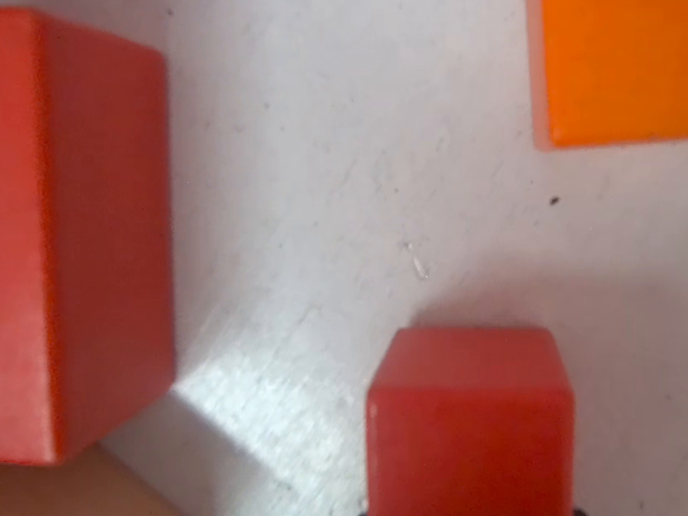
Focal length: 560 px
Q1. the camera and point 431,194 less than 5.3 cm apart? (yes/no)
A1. No.

